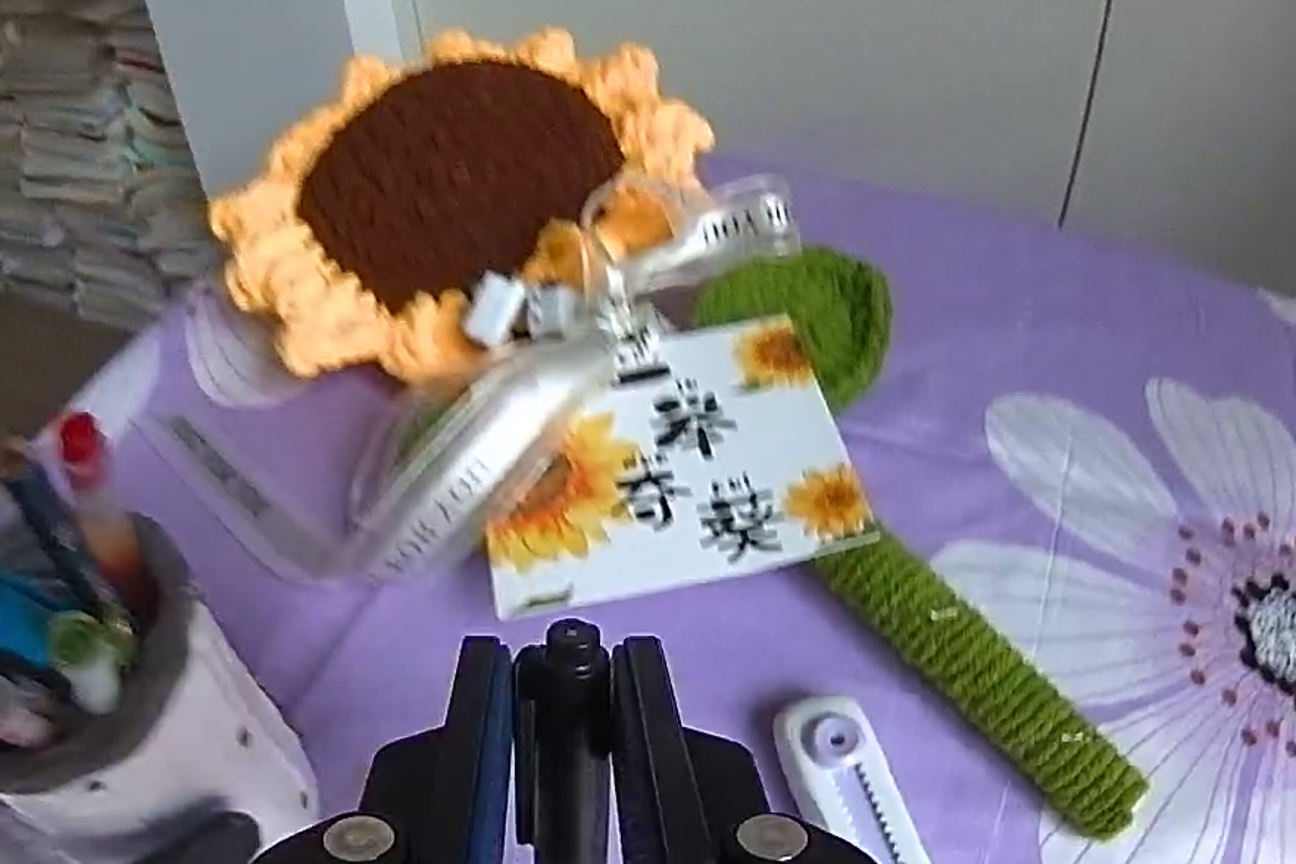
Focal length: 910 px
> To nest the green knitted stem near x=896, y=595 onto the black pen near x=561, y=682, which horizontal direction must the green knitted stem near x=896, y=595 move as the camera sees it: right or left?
left
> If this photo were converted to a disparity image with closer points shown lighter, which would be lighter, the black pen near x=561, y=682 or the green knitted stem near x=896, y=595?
the black pen
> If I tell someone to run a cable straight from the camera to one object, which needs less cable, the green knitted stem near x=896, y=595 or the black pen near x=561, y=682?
the black pen
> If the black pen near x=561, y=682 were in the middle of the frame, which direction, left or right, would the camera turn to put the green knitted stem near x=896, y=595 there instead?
right
